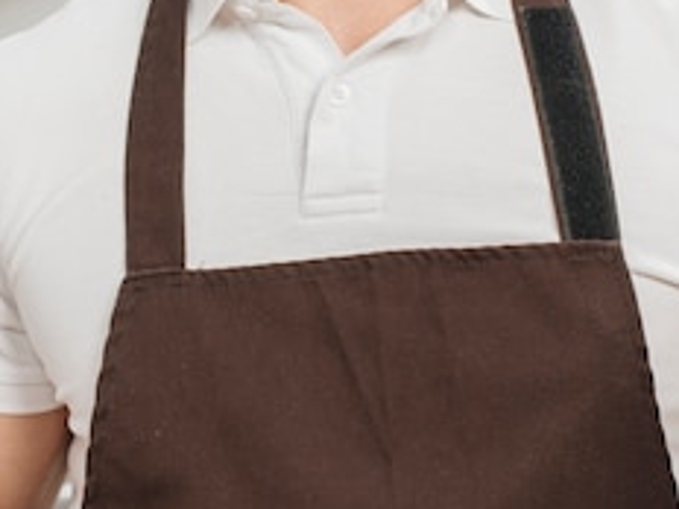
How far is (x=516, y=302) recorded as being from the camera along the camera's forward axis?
66.0 inches

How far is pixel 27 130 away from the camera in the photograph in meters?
1.77

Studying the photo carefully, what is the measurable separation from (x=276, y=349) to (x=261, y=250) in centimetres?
6

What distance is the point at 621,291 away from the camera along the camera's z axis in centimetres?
166

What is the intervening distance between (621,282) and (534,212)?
0.07m

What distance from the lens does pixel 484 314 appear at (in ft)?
5.50

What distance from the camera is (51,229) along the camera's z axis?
174cm

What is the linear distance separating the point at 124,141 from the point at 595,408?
13.5 inches

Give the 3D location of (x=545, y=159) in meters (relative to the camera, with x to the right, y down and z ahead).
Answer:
(0.13, -0.06, 1.70)

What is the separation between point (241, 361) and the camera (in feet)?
5.60

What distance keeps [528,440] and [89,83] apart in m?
0.37

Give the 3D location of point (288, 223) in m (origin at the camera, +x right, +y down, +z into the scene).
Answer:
(-0.03, -0.02, 1.71)

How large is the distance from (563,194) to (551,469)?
17 cm

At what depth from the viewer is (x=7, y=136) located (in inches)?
69.6

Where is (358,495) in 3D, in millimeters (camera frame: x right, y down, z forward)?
(11, 144, 1666)

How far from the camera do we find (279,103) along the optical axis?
5.69ft

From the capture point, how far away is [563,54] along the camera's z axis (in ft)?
5.61

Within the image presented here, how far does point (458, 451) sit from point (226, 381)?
151mm
